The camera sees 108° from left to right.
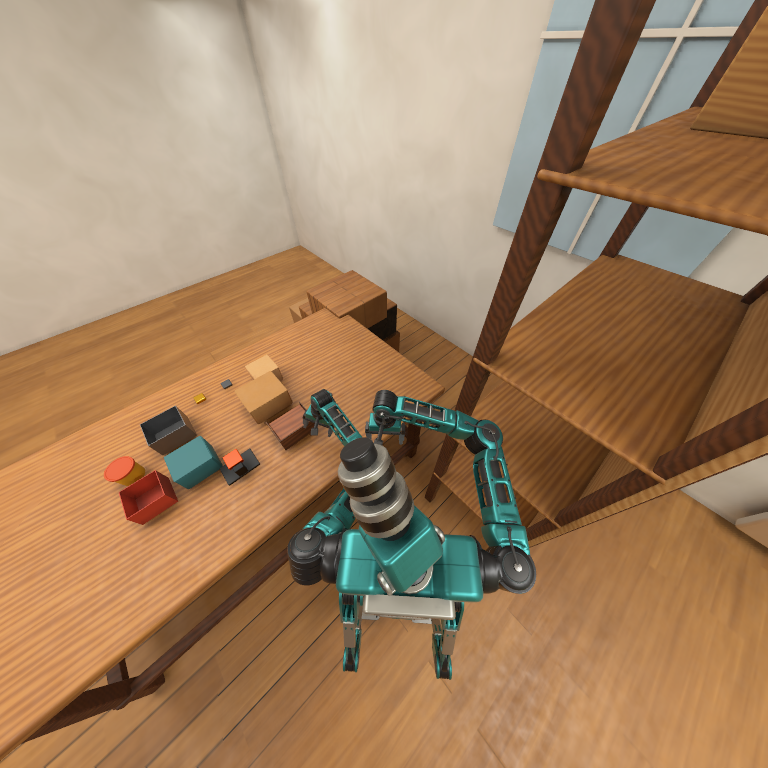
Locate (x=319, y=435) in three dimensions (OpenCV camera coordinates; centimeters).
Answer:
(-27.9, 22.3, 119.2)

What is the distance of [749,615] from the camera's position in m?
1.399

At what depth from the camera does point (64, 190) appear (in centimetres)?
232.7

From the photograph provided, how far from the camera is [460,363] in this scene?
8.210 feet

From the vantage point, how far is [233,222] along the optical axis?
3276mm

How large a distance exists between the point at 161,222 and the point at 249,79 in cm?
164.0

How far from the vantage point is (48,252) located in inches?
96.97

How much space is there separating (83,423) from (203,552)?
7.046 ft

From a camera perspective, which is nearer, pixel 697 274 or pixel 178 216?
pixel 697 274

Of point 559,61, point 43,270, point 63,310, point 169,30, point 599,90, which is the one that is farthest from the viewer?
point 63,310

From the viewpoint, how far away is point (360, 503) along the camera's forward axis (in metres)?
0.447

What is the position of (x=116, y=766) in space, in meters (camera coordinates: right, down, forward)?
(-1.097, 1.569, 1.129)

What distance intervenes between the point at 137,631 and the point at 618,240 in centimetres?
205.8

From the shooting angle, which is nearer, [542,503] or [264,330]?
[542,503]

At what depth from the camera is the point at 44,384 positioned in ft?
7.883

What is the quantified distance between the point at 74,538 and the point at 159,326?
257.1 centimetres

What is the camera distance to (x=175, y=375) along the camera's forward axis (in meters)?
2.451

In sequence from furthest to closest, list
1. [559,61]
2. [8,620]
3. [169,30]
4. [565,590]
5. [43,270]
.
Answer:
[43,270] > [169,30] > [565,590] > [559,61] > [8,620]

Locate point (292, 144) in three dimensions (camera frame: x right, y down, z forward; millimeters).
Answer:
(-960, -2512, 2886)

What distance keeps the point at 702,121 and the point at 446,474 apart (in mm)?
1357

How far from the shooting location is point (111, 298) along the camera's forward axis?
2932mm

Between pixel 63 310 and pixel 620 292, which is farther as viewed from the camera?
pixel 63 310

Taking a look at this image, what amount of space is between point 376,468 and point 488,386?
2.124 m
